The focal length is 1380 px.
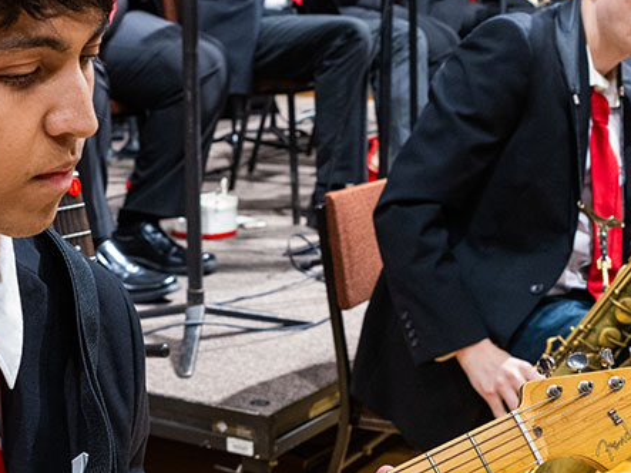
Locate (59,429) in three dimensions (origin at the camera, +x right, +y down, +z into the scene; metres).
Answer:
(-0.24, 0.18, 1.29)

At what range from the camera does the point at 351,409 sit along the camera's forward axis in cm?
275

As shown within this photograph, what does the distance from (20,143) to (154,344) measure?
2.23 metres

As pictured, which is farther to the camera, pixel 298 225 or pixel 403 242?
pixel 298 225

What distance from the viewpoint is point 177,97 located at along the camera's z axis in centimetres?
389

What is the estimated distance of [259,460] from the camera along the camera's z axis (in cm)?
291

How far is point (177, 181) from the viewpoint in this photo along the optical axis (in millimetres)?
3954

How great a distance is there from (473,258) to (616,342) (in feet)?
0.97

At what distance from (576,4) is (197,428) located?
1.17 metres

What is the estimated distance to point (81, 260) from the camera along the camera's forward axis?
1.37m

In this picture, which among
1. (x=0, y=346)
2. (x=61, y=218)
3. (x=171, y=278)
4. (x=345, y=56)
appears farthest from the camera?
(x=345, y=56)

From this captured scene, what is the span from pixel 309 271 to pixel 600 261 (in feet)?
5.53

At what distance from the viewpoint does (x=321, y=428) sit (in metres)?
3.12

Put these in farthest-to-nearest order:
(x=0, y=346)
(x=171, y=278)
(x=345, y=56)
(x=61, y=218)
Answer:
1. (x=345, y=56)
2. (x=171, y=278)
3. (x=61, y=218)
4. (x=0, y=346)

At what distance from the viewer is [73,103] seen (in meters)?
1.10

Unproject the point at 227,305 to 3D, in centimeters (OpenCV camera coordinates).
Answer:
(-25, 19, 380)

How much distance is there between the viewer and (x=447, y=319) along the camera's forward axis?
2416 millimetres

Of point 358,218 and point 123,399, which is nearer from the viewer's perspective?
point 123,399

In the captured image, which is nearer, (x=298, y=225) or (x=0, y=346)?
(x=0, y=346)

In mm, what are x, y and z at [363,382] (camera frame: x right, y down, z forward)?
(91, 281, 2678)

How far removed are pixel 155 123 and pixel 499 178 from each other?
5.41 ft

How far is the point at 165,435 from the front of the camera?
3.00 meters

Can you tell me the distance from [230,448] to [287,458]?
523 mm
